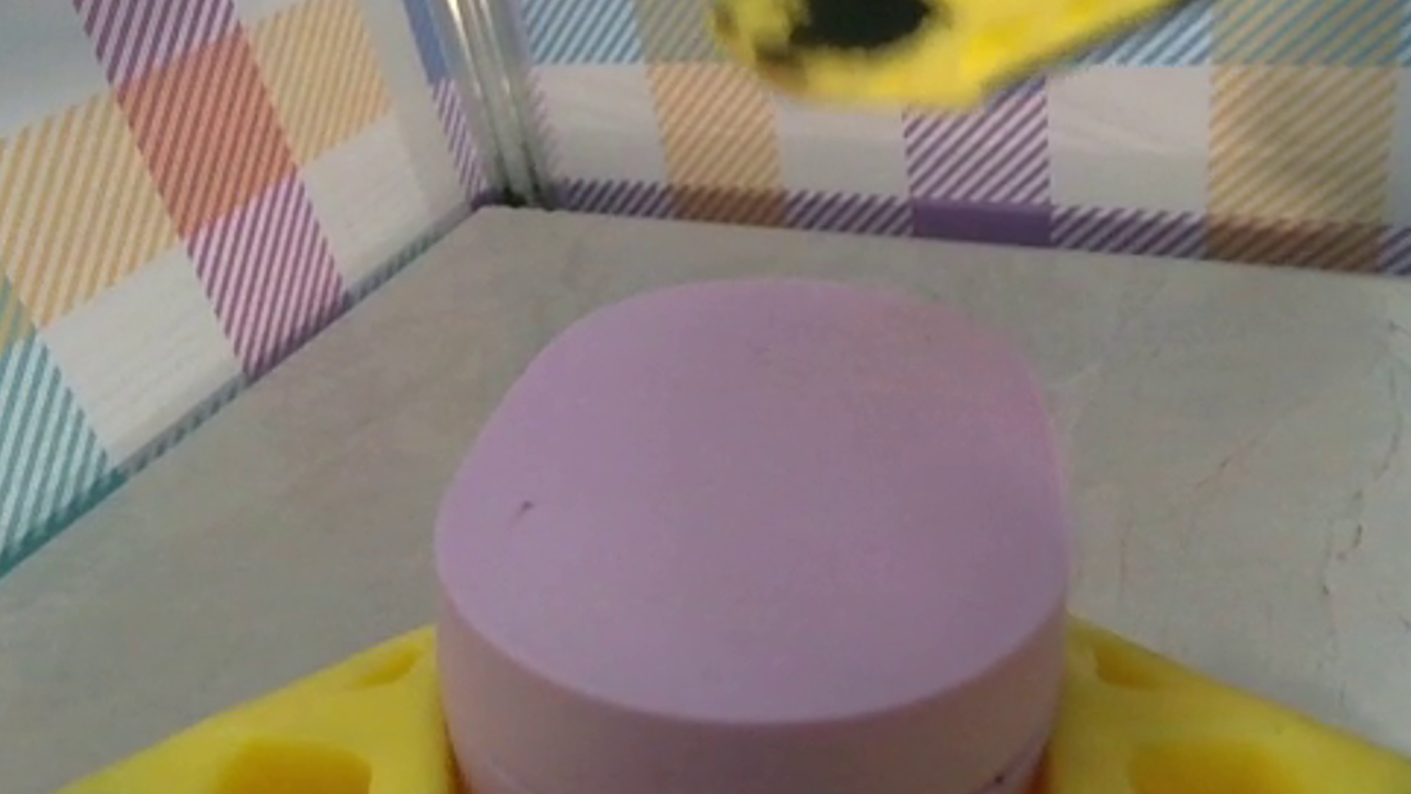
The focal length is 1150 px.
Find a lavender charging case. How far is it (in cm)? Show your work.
Position in the image: (750, 534)
Opposite edges: (440, 619), (1061, 619)
Span in the image = 1061 - 440 = 621 px
True span ≈ 3.3 cm
Depth = focal length · true span / span in the image = 1150 · 3.3 / 621 = 6.1 cm
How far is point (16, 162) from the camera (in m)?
0.531
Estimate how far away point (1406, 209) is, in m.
0.599
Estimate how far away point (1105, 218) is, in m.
0.677
